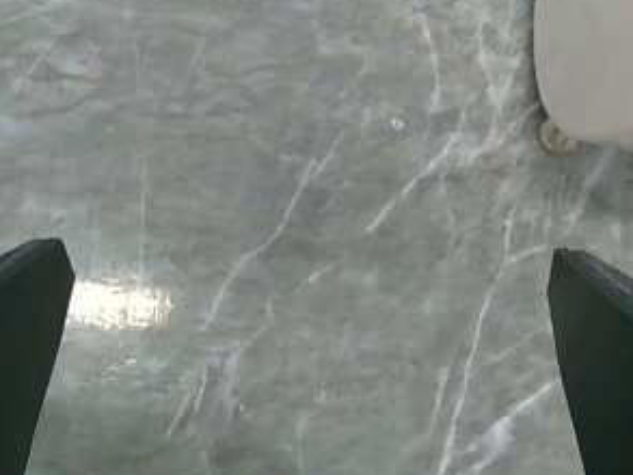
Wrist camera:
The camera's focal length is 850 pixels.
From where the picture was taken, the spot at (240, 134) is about 462 millimeters away.
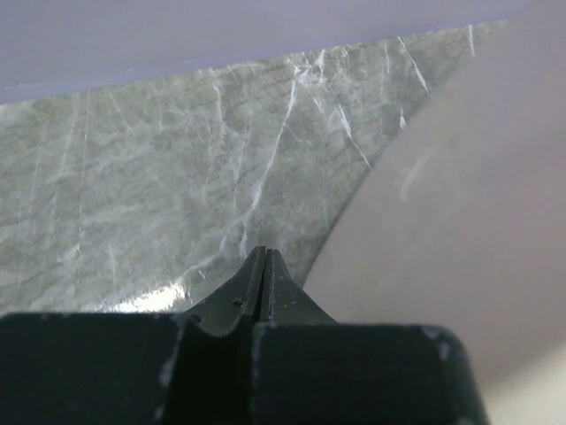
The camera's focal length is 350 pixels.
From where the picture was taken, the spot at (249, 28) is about 301 millimeters away.
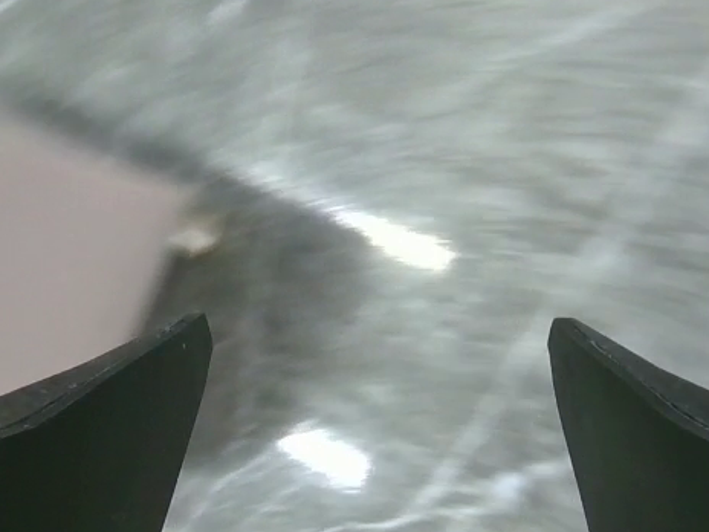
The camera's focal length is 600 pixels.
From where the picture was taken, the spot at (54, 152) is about 377 millimeters away.
